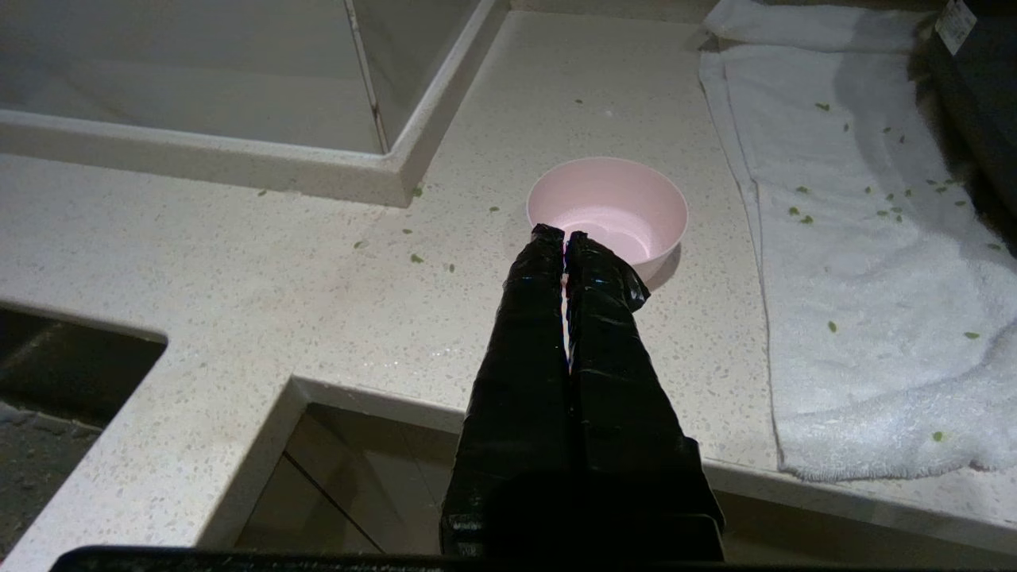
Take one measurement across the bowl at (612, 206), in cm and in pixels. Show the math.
Actual size ≈ 12.4 cm
Opposite edges: (544, 174), (679, 239)
Size in the image = √((679 − 544)² + (239 − 174)²) = 150 px
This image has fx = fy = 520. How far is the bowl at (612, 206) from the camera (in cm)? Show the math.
Distance = focal length × actual size / size in the image = 520 × 12.4 / 150 = 43.0 cm
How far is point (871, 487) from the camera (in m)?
0.29
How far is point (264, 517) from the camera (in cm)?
35.2
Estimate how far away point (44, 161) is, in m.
0.49
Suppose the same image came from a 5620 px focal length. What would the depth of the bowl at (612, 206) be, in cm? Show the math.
Distance = focal length × actual size / size in the image = 5620 × 12.4 / 150 = 464.6 cm
